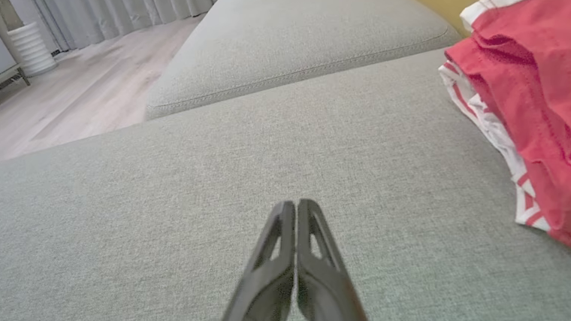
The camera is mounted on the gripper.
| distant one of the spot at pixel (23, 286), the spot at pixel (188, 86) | The spot at pixel (188, 86). |
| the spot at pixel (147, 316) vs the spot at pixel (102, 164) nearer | The spot at pixel (147, 316). |
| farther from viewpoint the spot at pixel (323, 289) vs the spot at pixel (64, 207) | The spot at pixel (64, 207). |
